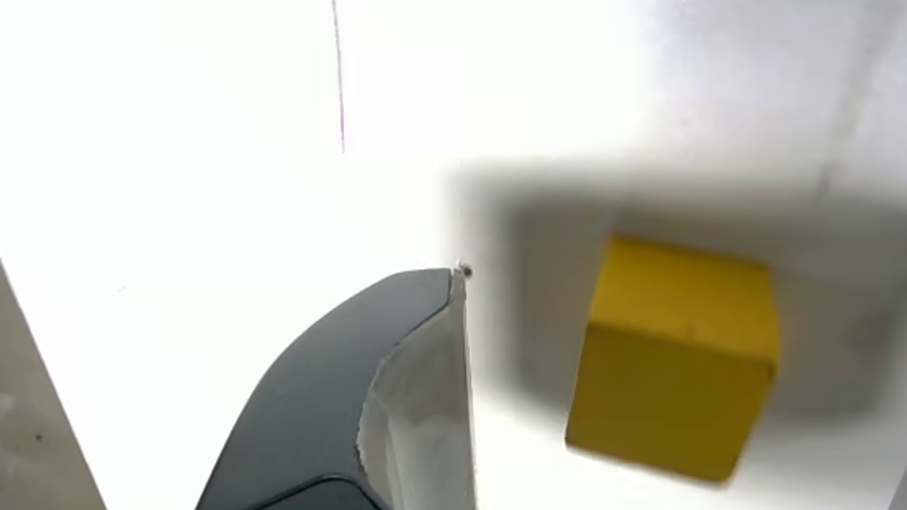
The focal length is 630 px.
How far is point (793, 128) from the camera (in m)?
0.139
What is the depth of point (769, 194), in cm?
14.9
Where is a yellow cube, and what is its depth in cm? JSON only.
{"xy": [680, 351], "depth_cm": 13.6}
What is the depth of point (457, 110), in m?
0.162
